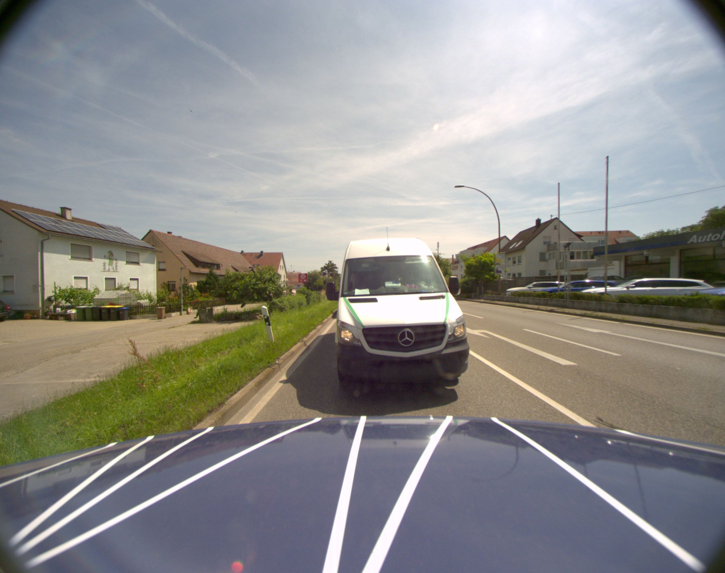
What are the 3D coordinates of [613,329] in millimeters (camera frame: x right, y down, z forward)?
(8309, 1336, 8478)

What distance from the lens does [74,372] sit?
710 cm

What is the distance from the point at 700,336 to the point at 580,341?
3.09 metres

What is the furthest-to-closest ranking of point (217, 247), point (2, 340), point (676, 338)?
point (217, 247)
point (2, 340)
point (676, 338)

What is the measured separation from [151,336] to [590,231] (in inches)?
3427

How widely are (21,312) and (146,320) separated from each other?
911cm

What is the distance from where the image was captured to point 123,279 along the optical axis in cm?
2574

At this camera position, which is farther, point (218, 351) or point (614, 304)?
point (614, 304)

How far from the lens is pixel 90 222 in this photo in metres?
26.6

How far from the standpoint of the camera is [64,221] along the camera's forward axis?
2292 cm

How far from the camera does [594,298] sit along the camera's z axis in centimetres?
1218

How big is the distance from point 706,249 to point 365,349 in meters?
27.1

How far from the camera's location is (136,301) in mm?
22775

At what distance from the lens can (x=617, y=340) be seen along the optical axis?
6.98 metres

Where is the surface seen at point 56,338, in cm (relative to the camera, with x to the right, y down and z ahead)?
(-1561, 251, 1294)

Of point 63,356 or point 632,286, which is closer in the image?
point 63,356

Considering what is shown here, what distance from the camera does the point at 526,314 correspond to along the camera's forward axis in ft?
42.4

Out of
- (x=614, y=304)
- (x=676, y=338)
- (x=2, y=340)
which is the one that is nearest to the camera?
(x=676, y=338)

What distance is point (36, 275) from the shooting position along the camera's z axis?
63.0 ft

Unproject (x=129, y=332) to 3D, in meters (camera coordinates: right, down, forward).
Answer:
(-13.13, 2.41, 14.28)

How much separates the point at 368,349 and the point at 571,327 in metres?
9.13

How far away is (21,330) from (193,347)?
1545cm

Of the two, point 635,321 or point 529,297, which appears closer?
point 635,321
